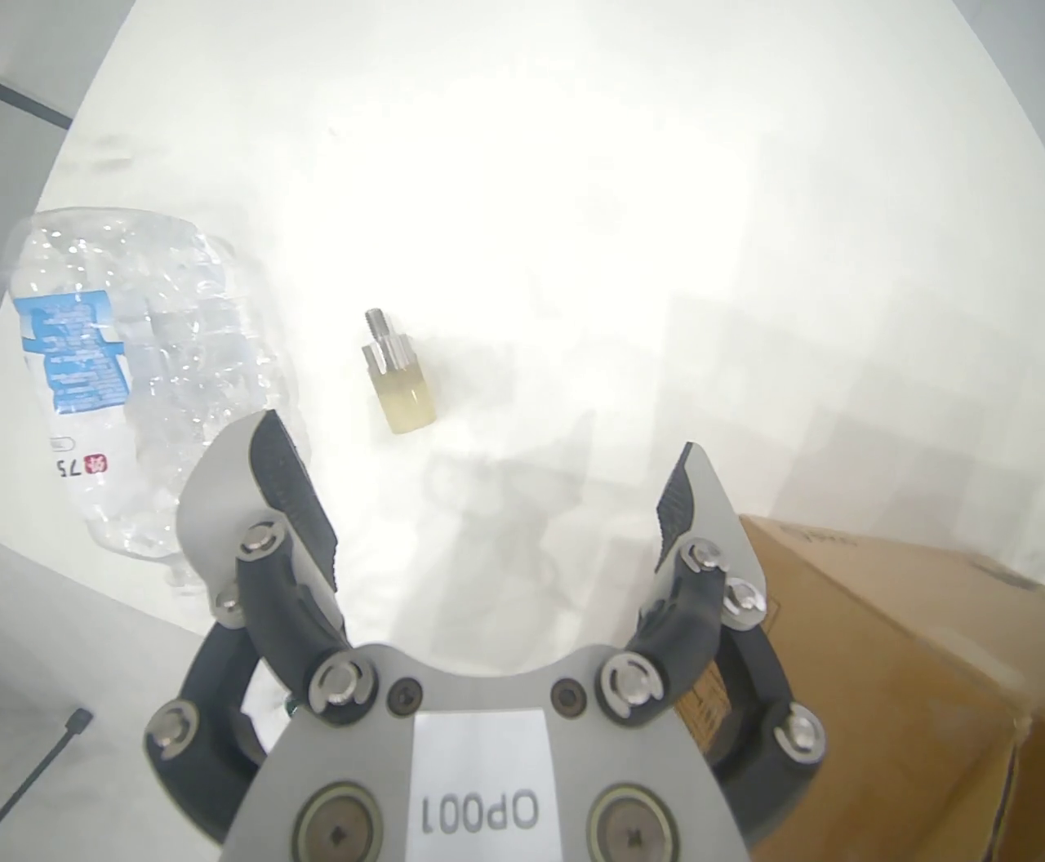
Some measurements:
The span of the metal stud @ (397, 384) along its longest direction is 6 centimetres.
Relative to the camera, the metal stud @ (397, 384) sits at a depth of 19 centimetres.
